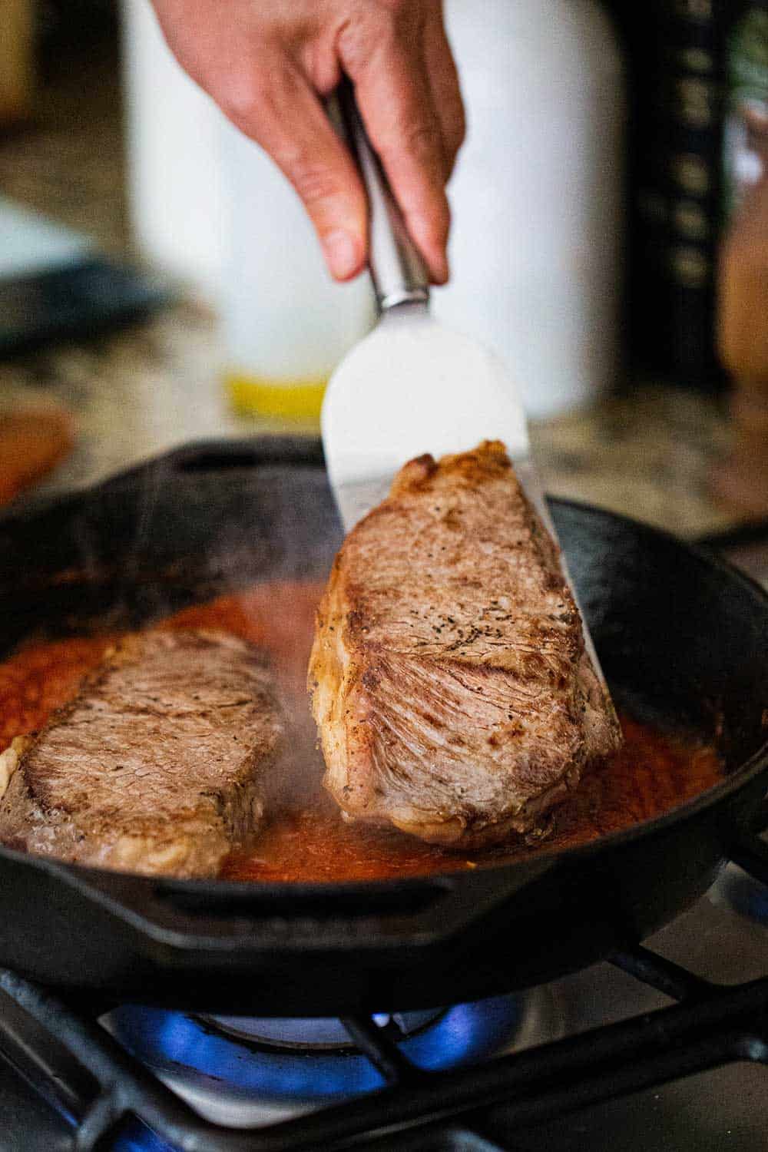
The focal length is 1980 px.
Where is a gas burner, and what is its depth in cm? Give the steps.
Position in the image: (318, 1048)
Edge pixels: (138, 1055), (549, 1031)
Size in the image = √((549 - 138)² + (1055 - 1031)²) = 412 px
Actual size ≈ 12.8 cm
Distance = focal length × actual size / size in the image = 1980 × 12.8 / 412 = 61.5 cm
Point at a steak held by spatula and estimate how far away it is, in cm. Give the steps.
Position in the image: (454, 663)
Edge pixels: (443, 458), (464, 845)
Size in the image = √((464 - 443)² + (845 - 458)²) = 388 px
Actual size ≈ 12.3 cm
Distance = focal length × actual size / size in the image = 1980 × 12.3 / 388 = 62.8 cm
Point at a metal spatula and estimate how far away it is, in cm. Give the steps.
Position in the image: (413, 375)
Edge pixels: (340, 89), (597, 674)
Size in the image = √((597 - 340)² + (674 - 89)²) = 639 px
Actual size ≈ 23.5 cm
Distance = focal length × actual size / size in the image = 1980 × 23.5 / 639 = 72.8 cm
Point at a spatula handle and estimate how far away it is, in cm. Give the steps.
Position in the image: (383, 216)
Edge pixels: (342, 83), (408, 302)
Size in the image = √((408 - 342)² + (302 - 83)²) = 229 px
Actual size ≈ 8.4 cm
Distance = focal length × actual size / size in the image = 1980 × 8.4 / 229 = 72.6 cm
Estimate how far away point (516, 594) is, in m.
0.657
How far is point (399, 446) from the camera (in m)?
0.725
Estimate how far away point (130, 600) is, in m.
0.795
